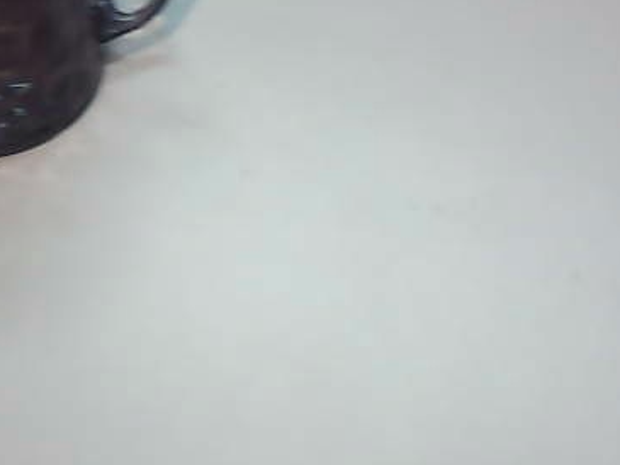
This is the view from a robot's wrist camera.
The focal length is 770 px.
> What depth would a depth sensor at the camera report for the spot at pixel (x=544, y=364)? Reply in plain English.
Depth: 21.3 cm.
> Which one is more distant from the lens: the spot at pixel (x=58, y=416) or the spot at pixel (x=574, y=226)? Reply in plain English.
The spot at pixel (x=574, y=226).
> Can you estimate how far the spot at pixel (x=58, y=416) is from the spot at pixel (x=544, y=364)? Reply in plain English.
Roughly 12.9 cm.
> Pick the farther one: the spot at pixel (x=561, y=236) or the spot at pixel (x=24, y=41). Reply in plain English.
The spot at pixel (x=561, y=236) sits farther back.
> For this image, determine the depth of the spot at pixel (x=447, y=408). Reply in plain English.
Approximately 20.3 cm.
> The spot at pixel (x=99, y=280) is how far from the camera? Reply in plain English.
Approximately 21.0 cm.
